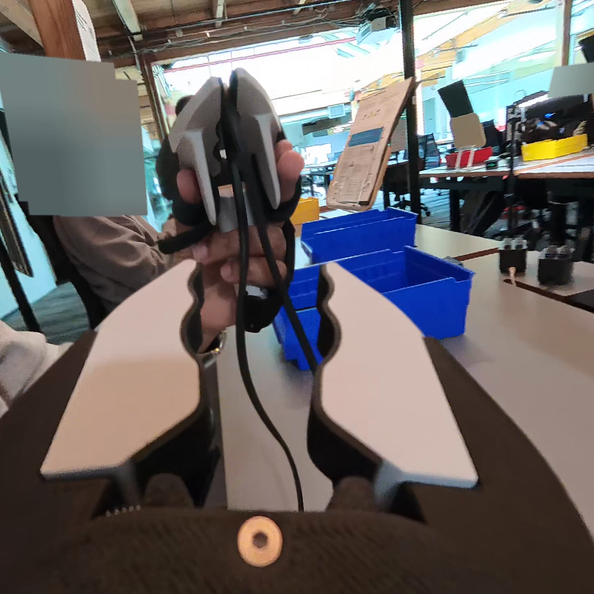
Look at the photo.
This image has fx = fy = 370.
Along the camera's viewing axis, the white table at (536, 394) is 46 cm out.
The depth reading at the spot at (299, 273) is 72 cm.
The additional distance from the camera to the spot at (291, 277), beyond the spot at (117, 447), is 19 cm.
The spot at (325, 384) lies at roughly 8 cm from the camera.
